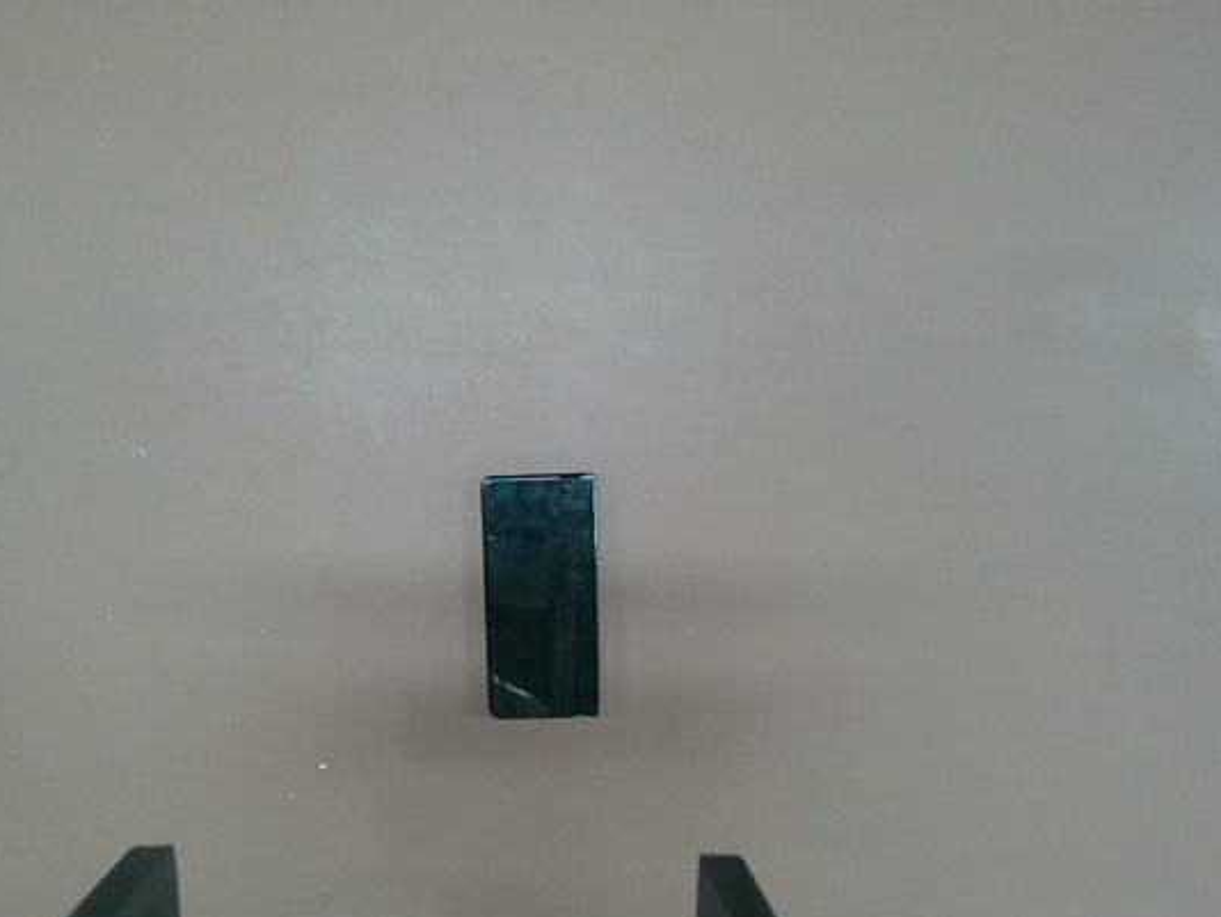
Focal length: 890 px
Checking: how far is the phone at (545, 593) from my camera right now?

56.1cm

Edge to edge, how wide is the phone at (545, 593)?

7.1cm

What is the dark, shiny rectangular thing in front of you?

It looks like a black phone.

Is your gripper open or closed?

It's open, with its two fingers spread well apart.

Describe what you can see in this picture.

A dark, glossy rectangular object that looks like a phone lies on a plain greyish-brown surface, with the two dark tips of my gripper showing at the bottom edge.

